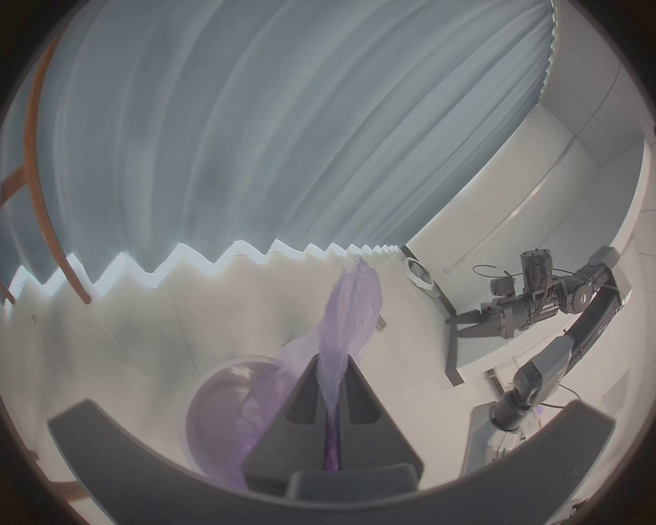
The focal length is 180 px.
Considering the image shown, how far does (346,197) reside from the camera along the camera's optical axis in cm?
73.0

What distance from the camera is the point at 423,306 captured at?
56.38 inches

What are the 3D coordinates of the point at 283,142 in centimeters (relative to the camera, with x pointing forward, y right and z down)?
(43.0, -12.5, -33.9)

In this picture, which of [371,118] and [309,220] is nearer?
[371,118]

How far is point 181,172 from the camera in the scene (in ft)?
0.987

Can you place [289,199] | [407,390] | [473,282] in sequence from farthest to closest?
[473,282]
[407,390]
[289,199]

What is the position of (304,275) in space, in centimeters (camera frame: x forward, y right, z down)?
(83.6, -10.8, 5.5)

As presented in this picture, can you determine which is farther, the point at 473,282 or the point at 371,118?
the point at 473,282

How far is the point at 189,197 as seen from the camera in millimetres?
381

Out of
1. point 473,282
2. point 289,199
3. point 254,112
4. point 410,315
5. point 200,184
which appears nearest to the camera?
point 254,112

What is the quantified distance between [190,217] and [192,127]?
266mm

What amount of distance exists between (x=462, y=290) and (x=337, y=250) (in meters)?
1.651

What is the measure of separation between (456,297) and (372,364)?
5.574ft

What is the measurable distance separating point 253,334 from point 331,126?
660 millimetres

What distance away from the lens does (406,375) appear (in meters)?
0.765

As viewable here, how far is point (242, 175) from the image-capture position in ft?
1.178

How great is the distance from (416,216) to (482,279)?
44.54 inches

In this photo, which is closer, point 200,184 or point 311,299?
point 200,184

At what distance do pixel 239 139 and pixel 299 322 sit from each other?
0.605 meters

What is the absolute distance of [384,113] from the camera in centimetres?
43.9

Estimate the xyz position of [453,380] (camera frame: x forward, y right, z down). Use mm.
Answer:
(925, 869, 808)

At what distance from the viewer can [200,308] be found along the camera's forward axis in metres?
0.452

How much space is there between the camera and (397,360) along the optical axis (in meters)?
0.809
